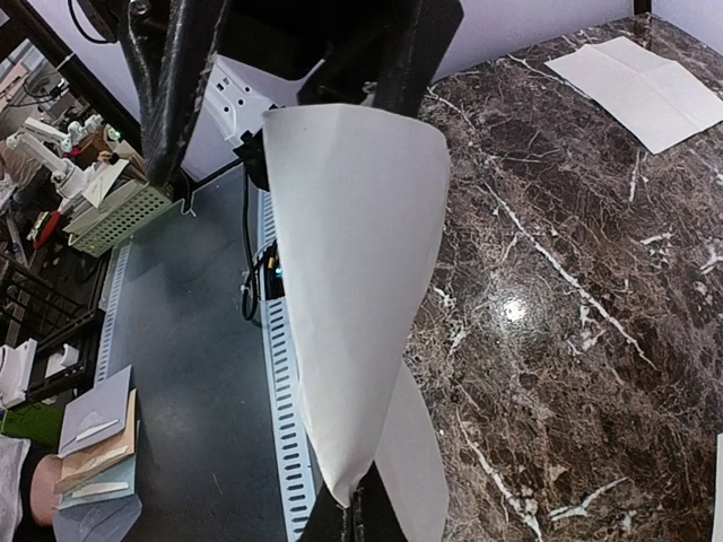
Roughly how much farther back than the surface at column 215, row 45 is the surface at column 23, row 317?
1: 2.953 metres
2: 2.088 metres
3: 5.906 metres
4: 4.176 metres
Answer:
2
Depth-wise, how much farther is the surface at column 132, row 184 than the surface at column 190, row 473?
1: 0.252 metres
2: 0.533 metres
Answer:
1
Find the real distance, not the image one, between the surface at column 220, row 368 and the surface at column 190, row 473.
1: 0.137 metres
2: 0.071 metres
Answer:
1
